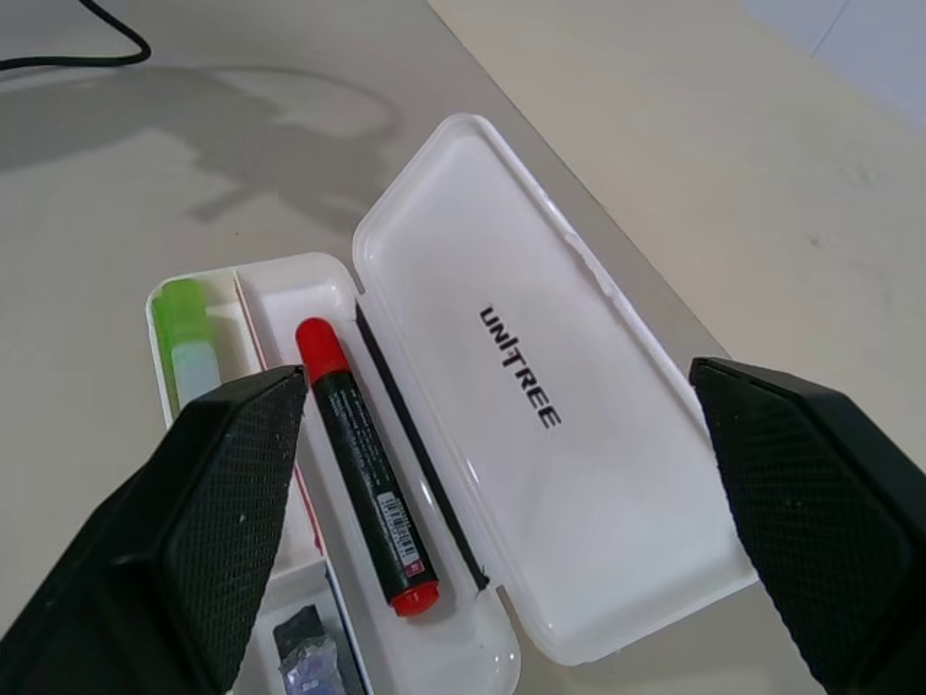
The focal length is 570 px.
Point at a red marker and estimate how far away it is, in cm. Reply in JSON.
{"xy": [402, 565], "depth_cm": 18.9}
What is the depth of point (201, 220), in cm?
29.4
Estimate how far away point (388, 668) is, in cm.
18.7
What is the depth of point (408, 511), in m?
0.20
